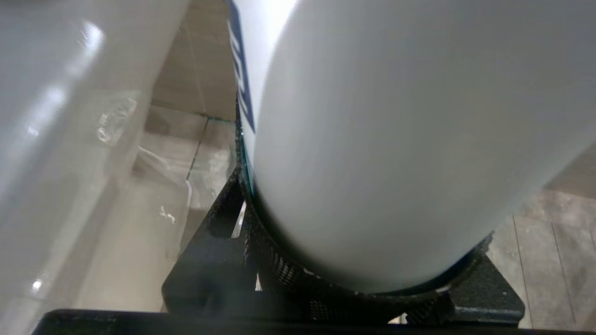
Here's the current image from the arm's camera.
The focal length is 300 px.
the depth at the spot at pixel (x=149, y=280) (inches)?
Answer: 18.0
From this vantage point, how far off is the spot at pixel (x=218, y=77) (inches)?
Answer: 22.0
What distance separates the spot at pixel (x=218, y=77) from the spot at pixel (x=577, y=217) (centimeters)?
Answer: 74.1
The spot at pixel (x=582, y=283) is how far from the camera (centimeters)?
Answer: 51.8
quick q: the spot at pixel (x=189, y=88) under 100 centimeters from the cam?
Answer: Yes.
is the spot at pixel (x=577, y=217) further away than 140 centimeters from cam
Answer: No.
